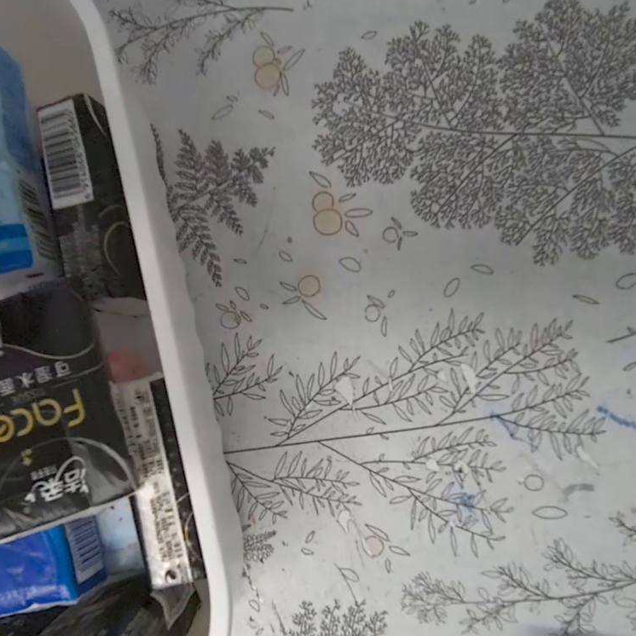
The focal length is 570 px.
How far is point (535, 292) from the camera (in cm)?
20.7
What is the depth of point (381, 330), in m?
0.218
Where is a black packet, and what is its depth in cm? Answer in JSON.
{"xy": [31, 413], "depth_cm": 16.2}
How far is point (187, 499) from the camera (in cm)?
18.3
